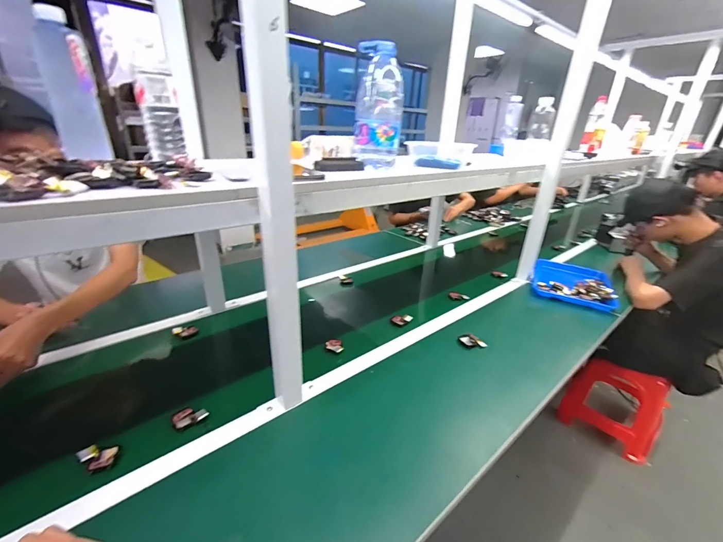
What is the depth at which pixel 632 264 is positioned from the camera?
45.22 inches

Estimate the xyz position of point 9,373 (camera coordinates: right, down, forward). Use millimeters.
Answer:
(-681, 198, 618)

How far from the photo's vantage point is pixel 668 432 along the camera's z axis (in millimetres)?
1481

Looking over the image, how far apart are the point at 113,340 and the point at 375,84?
853 millimetres

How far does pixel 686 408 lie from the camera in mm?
1449

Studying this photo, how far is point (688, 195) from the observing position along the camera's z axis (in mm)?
1030

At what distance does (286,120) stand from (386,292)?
1.022 meters

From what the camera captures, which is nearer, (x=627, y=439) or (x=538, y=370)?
(x=538, y=370)

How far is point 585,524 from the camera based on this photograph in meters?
1.047

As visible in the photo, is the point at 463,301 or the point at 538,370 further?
the point at 463,301

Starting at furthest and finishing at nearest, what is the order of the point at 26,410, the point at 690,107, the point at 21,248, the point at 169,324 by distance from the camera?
the point at 690,107 → the point at 169,324 → the point at 26,410 → the point at 21,248

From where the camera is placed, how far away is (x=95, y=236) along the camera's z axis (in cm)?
37.4

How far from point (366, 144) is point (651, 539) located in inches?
58.00

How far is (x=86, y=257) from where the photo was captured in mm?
965

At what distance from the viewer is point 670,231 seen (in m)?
1.080

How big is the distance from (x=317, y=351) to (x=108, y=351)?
49.0 cm

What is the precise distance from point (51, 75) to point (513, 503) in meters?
1.366

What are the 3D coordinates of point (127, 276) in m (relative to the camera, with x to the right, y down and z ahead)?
(-0.631, 0.016, 0.864)

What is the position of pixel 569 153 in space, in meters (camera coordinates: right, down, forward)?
(0.841, -0.475, 1.290)

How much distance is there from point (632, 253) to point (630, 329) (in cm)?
29.4

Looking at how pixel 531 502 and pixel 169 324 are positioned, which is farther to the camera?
pixel 531 502

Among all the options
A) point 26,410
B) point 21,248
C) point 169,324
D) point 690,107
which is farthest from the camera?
point 690,107

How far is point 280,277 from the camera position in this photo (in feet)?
1.700
